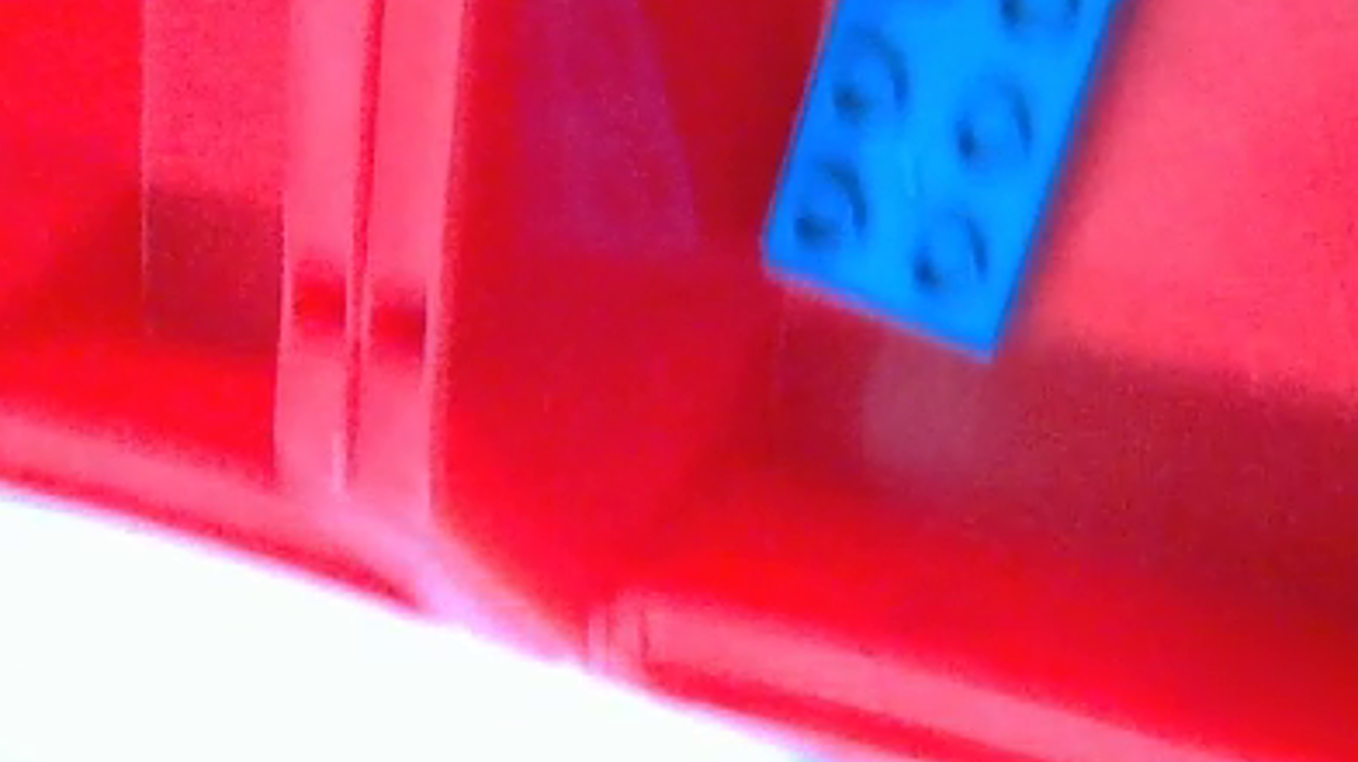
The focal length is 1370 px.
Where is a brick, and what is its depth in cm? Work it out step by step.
Position in the image: (947, 119)
Opposite edges: (813, 74), (1070, 159)
Span in pixels = √((1070 - 813)² + (159 - 74)²) = 271 px
True span ≈ 3.3 cm
Distance = focal length × true span / span in pixels = 1370 × 3.3 / 271 = 16.7 cm
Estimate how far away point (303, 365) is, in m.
0.130
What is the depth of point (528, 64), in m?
0.128
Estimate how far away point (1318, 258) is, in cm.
16.8
